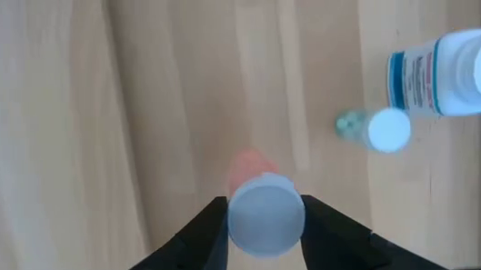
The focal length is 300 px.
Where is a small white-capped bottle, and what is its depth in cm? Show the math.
Position in the image: (456, 76)
Edge pixels: (454, 32), (462, 115)
Size in pixels = √((462 - 454)² + (115 - 32)²) = 83 px
Physical size ≈ 4.8 cm
Depth = focal length × physical size / size in pixels = 300 × 4.8 / 83 = 17.3 cm
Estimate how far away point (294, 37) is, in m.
0.225
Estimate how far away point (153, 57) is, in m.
0.225
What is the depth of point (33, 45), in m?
0.178
